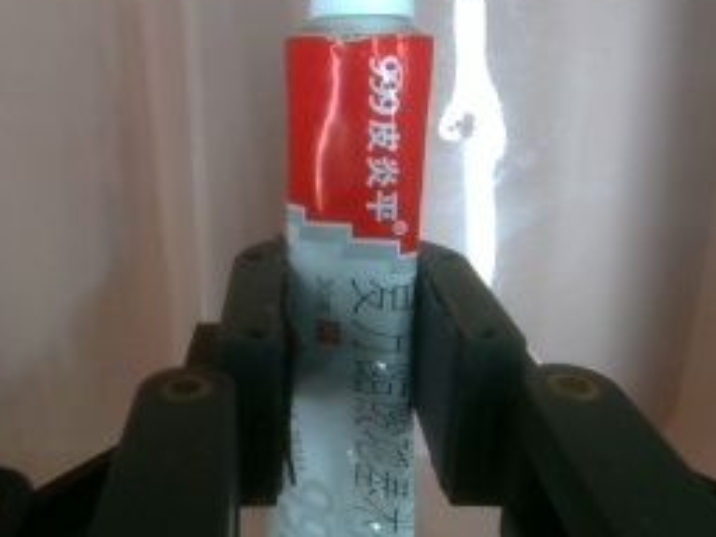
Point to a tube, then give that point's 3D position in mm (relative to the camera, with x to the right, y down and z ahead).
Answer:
(359, 152), at (0, -14, 72)

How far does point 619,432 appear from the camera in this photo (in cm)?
6.3

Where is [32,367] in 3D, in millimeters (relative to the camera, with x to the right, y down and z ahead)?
(-107, 33, 188)

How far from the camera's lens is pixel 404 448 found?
0.296 ft

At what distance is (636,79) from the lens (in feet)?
0.546

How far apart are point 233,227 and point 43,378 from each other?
0.083 m

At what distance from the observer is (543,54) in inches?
6.42

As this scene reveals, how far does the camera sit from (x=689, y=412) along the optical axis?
19.8 centimetres

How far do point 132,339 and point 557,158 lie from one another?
0.138 metres

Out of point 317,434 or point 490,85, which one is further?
point 490,85

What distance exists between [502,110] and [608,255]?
0.054 metres

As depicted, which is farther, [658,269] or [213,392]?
[658,269]

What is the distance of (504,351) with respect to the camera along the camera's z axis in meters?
0.072

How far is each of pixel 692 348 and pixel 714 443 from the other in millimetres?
27

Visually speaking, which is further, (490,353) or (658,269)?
(658,269)

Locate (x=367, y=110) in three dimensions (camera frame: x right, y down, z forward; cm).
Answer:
(0.1, -1.8, 7.1)

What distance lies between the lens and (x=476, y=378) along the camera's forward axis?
0.072 m

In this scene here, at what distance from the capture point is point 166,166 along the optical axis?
17.0cm
